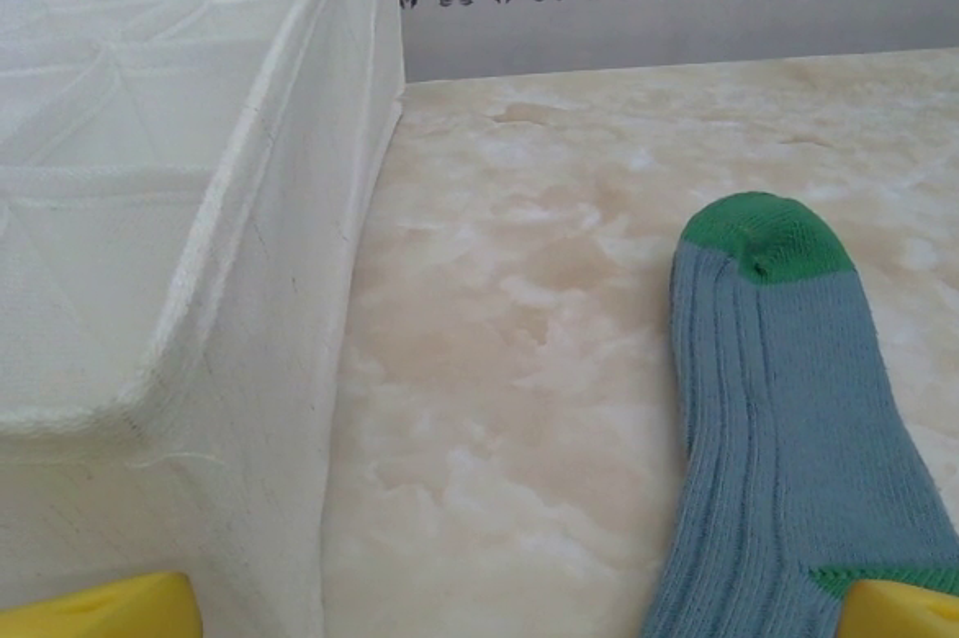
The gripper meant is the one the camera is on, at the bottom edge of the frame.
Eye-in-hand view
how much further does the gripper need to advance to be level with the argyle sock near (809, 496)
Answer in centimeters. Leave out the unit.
7.6
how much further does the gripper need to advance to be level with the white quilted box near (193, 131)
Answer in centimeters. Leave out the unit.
16.5
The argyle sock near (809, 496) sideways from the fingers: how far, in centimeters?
8.1 right
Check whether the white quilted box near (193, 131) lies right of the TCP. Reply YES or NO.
NO
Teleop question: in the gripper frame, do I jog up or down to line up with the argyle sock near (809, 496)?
down
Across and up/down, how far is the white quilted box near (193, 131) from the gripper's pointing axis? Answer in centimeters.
11.2 left / 5.1 up
